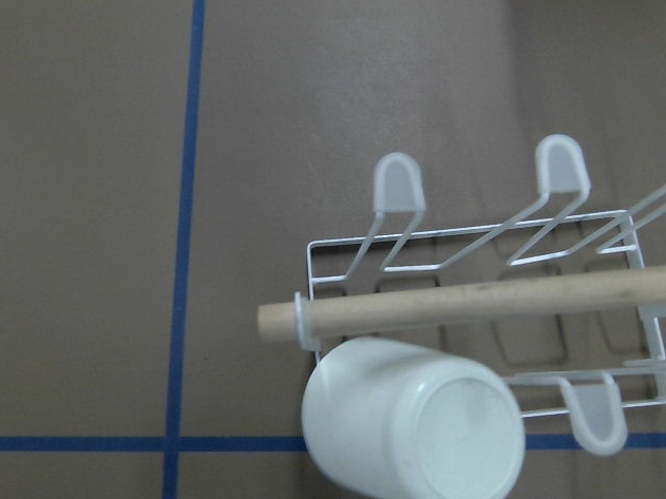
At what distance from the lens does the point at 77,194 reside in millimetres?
366

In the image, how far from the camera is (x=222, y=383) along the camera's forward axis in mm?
336

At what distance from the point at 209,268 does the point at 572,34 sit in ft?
1.100

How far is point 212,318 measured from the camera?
0.345 m

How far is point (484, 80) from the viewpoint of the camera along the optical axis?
0.378 metres

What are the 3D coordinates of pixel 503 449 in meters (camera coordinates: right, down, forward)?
(0.064, 0.075, 0.182)

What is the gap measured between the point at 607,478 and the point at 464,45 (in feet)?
1.072

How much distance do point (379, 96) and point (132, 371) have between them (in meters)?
0.271

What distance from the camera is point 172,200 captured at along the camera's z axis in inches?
14.32

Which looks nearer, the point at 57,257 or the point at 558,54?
the point at 57,257

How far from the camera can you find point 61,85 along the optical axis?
38.5 centimetres

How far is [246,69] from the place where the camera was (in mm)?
384

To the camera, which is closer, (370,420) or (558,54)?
(370,420)

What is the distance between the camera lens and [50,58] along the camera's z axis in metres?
0.390

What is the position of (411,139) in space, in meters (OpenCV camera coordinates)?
(0.059, -0.083, 0.369)

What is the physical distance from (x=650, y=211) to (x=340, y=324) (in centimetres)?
29.9

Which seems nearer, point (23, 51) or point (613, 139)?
point (613, 139)

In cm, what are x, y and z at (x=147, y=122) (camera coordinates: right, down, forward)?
(-14.3, -9.8, 37.7)

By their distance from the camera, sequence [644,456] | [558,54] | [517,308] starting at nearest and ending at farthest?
[517,308], [644,456], [558,54]

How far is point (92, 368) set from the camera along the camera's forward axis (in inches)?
13.39

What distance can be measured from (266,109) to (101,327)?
0.201 m

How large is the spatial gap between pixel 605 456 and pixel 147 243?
0.348m

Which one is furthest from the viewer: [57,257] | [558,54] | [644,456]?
[558,54]
